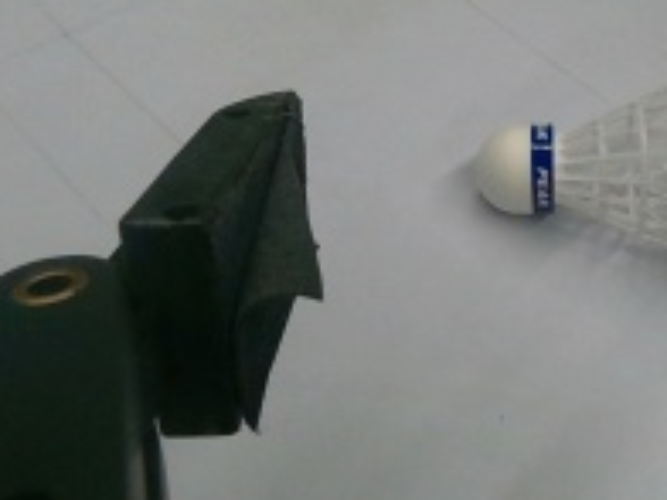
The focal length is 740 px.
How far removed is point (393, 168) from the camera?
223 mm

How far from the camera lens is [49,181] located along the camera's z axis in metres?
0.22

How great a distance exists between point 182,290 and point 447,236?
0.14 metres

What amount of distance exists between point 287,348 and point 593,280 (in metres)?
0.09

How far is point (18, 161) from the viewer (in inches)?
8.71

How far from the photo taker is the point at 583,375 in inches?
7.36

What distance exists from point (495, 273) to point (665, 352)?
0.05 meters

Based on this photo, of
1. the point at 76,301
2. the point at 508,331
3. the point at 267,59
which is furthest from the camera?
the point at 267,59

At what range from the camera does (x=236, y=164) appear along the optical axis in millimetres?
88

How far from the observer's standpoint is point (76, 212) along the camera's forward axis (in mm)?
212

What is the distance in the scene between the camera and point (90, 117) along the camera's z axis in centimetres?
23.1

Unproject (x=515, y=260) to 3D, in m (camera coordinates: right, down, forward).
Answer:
(0.052, 0.003, 0.206)

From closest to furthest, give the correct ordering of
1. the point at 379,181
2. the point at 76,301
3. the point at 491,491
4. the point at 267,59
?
the point at 76,301, the point at 491,491, the point at 379,181, the point at 267,59

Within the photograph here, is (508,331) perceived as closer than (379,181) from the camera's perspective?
Yes

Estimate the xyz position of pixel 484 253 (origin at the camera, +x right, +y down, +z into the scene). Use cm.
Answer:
(4.3, 0.1, 20.7)

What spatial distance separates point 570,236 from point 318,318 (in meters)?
0.08

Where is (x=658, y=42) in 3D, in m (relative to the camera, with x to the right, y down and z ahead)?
(0.123, -0.079, 0.261)

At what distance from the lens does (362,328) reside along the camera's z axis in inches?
7.63

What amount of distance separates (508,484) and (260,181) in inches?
4.49

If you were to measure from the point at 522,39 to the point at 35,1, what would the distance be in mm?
165

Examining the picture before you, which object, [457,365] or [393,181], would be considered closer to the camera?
[457,365]

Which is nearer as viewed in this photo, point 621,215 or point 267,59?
point 621,215

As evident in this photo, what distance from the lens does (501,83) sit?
246 millimetres
